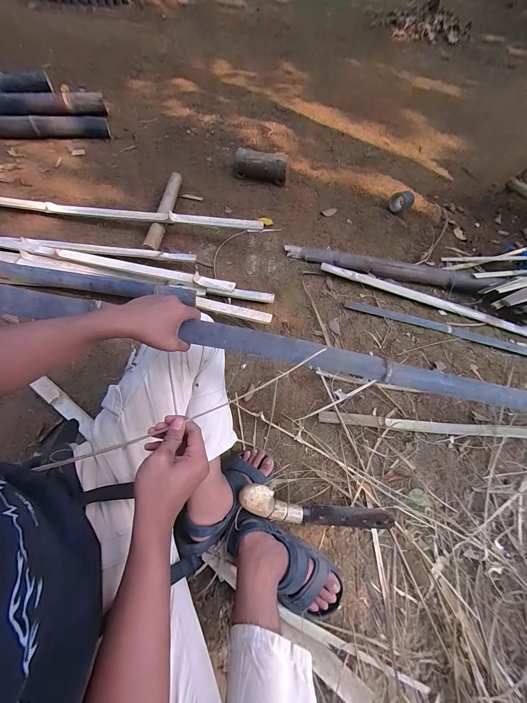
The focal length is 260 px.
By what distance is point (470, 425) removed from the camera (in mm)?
784

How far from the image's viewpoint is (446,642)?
547 mm

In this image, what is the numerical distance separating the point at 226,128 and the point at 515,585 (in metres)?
2.552

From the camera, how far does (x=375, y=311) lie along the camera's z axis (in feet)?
3.373

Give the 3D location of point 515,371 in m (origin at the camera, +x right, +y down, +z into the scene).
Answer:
(0.878, 0.070, 0.922)

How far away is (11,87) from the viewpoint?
64.75 inches

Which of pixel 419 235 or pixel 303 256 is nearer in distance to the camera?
pixel 303 256

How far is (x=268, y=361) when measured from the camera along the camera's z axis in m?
0.872

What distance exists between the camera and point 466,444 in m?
0.763

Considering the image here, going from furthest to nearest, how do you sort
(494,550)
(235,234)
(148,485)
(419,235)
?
1. (419,235)
2. (235,234)
3. (494,550)
4. (148,485)

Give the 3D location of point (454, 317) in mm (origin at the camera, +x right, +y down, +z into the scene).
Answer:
(745, -134, 1033)

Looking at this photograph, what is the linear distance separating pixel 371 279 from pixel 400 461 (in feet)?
2.377

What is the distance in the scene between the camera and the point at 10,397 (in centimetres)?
73.5

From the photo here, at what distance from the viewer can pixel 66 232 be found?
114.6 centimetres

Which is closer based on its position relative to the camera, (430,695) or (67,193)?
(430,695)

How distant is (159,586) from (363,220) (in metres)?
1.596

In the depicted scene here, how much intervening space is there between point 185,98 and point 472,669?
3244 mm

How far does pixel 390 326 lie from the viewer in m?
0.982

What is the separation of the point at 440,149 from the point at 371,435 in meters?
2.277

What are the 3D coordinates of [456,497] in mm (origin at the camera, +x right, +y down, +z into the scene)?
(502, 381, 689)

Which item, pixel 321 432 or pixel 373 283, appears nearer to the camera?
pixel 321 432

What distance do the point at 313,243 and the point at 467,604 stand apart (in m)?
1.272

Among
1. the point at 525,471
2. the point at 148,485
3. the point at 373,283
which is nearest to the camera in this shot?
the point at 148,485
